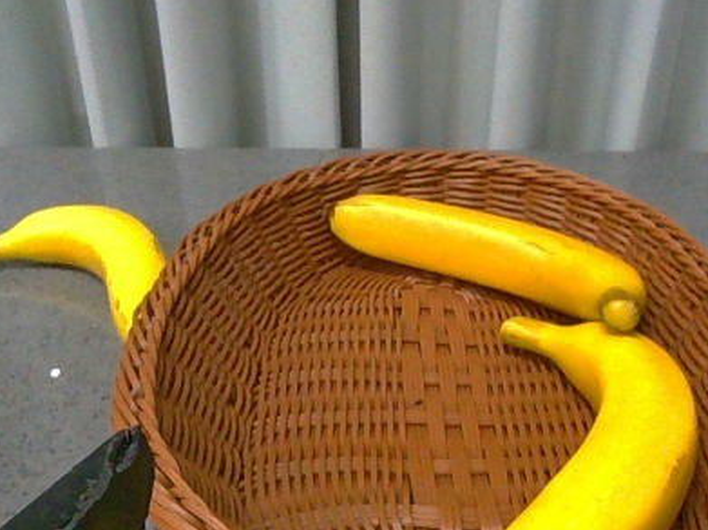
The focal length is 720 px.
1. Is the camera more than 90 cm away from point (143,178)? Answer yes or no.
no
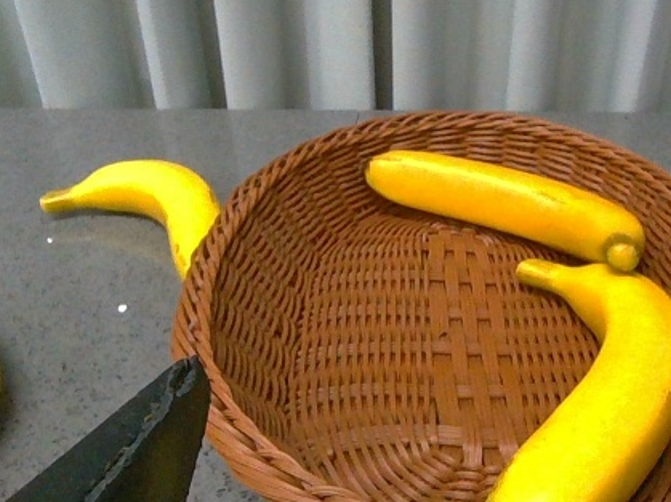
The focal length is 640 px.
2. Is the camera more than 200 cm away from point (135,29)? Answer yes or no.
no
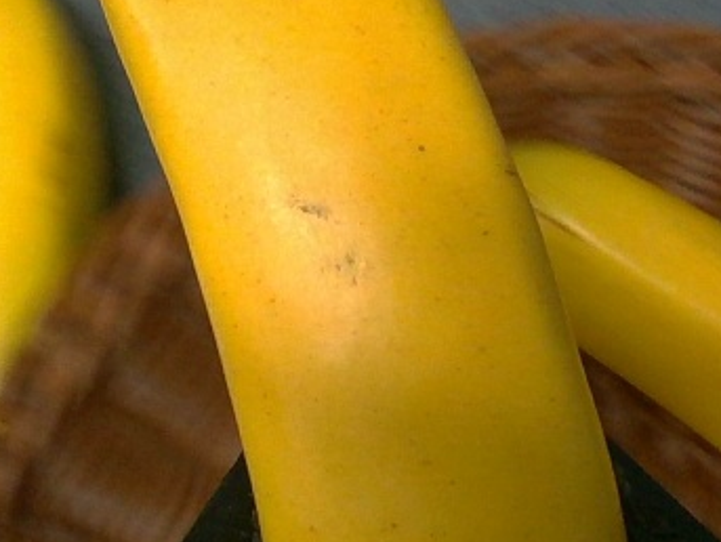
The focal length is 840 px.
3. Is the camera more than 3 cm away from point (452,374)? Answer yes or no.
yes
